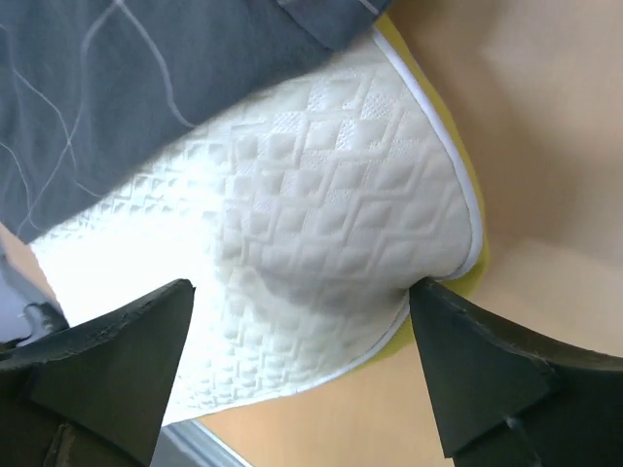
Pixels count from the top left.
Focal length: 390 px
<question>Does the surface at [270, 427] or the surface at [345, 279] sit farther from the camera?
[A] the surface at [345, 279] [B] the surface at [270, 427]</question>
<answer>B</answer>
<question>Which is more close to camera, the surface at [447, 336] or the surface at [215, 373]?
[A] the surface at [215, 373] [B] the surface at [447, 336]</question>
<answer>B</answer>
<question>Camera-to-surface at [533, 282] range?
[A] 0.026 m [B] 0.089 m [C] 0.167 m [D] 0.048 m</question>
<answer>C</answer>
<question>In this picture, how far from the camera is the surface at [240, 373]?
[A] 0.265 m [B] 0.082 m [C] 0.179 m [D] 0.121 m</question>
<answer>C</answer>
